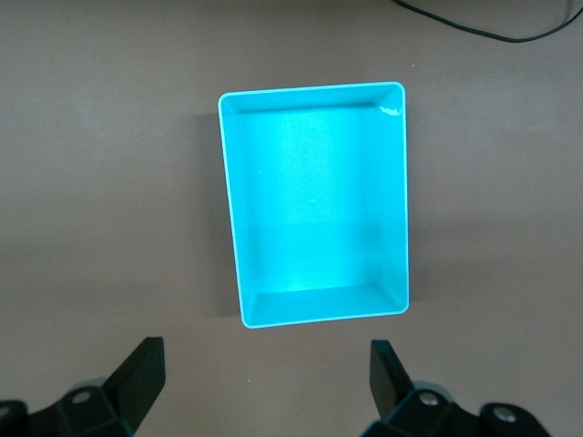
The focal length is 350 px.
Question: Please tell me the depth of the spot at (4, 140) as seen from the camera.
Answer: 0.520 m.

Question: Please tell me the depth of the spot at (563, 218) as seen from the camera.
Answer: 0.591 m.

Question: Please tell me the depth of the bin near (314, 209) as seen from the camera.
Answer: 0.562 m.

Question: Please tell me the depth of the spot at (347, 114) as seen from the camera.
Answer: 0.539 m.

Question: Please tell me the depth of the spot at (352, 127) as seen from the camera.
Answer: 0.543 m.

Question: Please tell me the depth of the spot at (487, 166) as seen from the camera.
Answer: 0.568 m.

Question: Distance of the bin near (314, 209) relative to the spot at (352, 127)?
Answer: 0.141 m.

